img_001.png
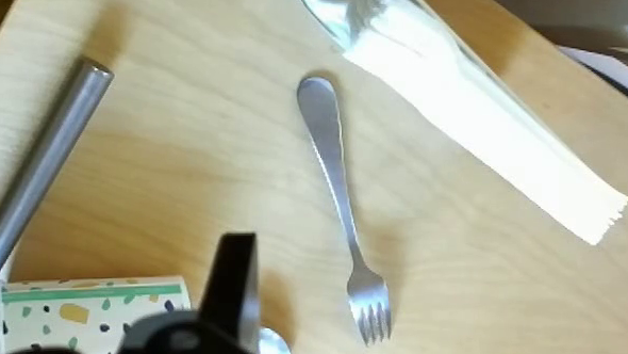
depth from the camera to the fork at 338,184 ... 20.2 in
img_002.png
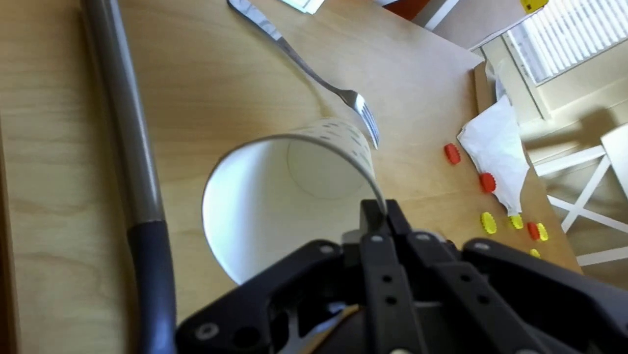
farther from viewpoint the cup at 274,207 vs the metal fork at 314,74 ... the metal fork
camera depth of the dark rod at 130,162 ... 7.5 in
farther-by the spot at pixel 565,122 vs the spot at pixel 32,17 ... 44.9 in
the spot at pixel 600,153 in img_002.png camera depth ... 47.4 in
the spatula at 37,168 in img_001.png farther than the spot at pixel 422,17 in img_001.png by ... 5.5 in
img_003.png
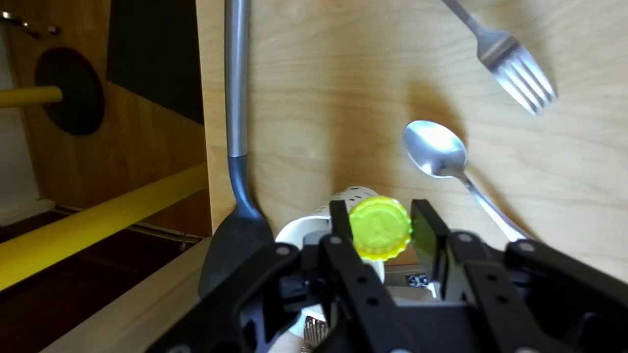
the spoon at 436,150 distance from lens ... 12.3 in
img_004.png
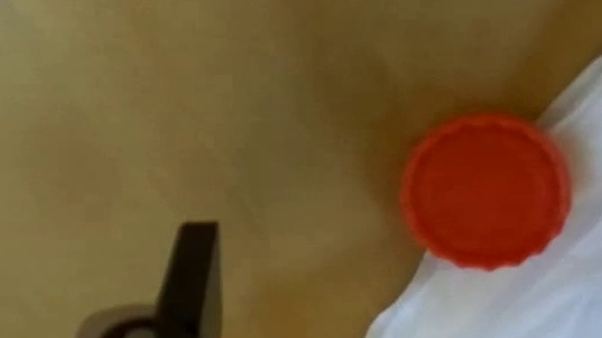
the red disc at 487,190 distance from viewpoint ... 6.4 in
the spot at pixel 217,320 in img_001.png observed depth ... 5.0 in
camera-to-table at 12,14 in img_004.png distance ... 6.0 in
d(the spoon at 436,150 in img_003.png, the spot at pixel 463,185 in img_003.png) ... 1.7 in
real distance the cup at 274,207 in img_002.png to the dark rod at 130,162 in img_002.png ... 3.2 in
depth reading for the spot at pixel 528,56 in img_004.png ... 6.2 in
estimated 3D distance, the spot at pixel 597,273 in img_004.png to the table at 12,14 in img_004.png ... 5.1 in
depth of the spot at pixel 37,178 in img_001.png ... 18.1 in
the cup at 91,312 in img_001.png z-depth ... 18.0 in
